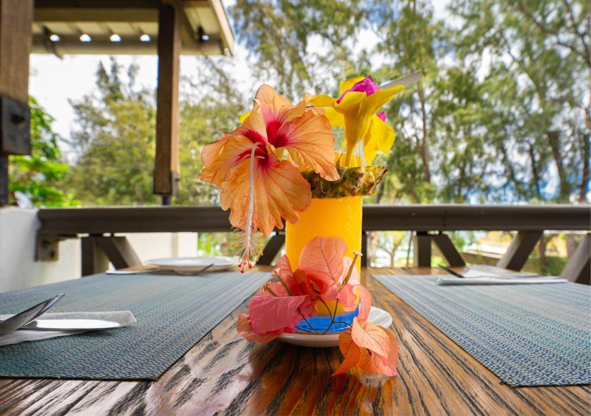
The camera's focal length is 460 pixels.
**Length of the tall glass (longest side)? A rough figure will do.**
I'd say 136 mm.

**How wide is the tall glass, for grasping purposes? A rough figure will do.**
Just about 77 mm.

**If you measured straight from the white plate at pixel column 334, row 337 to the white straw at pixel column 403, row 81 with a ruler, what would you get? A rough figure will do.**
My estimate is 264 mm.

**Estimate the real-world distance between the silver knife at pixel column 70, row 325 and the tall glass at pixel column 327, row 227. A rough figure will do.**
Estimated: 301 mm.

